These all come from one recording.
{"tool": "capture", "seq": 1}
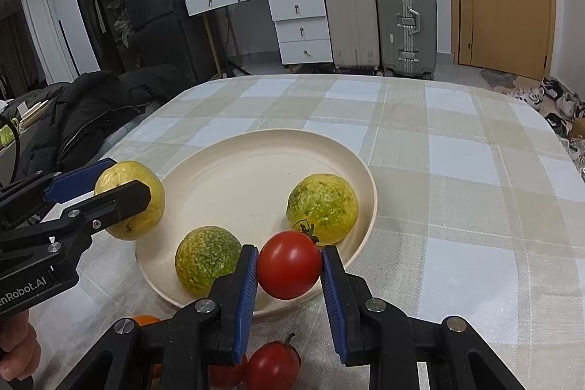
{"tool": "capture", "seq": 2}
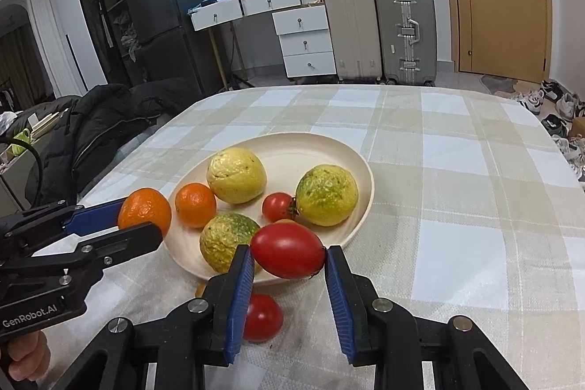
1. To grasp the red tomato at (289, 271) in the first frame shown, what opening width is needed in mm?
28
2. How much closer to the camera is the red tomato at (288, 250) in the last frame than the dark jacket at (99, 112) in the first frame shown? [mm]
424
